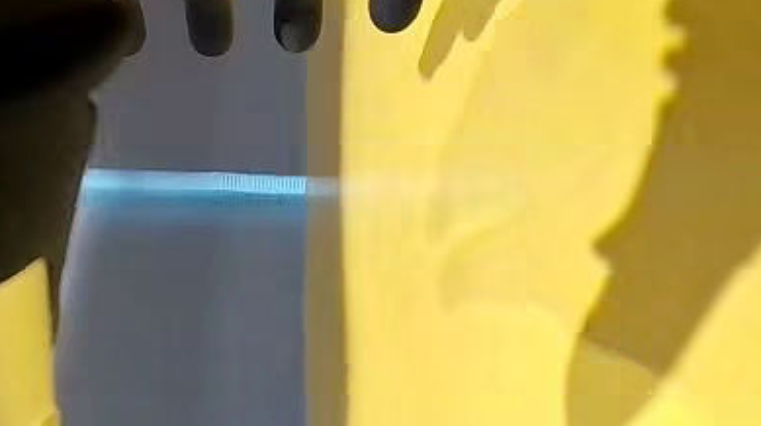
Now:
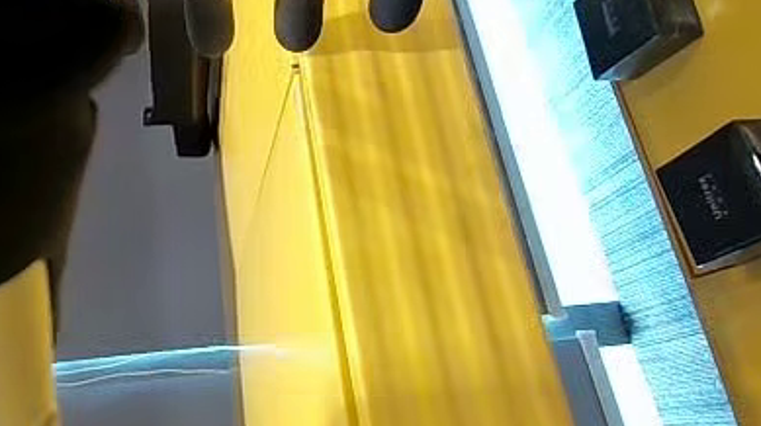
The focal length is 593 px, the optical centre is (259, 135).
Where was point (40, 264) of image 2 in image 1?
on the gripper
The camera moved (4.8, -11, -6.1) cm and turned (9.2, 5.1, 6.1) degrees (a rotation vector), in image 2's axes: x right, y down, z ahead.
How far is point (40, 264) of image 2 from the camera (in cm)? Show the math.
Match in image 1: it moves with the camera, so can't triangulate
Depth by eye ≈ 7.3 cm
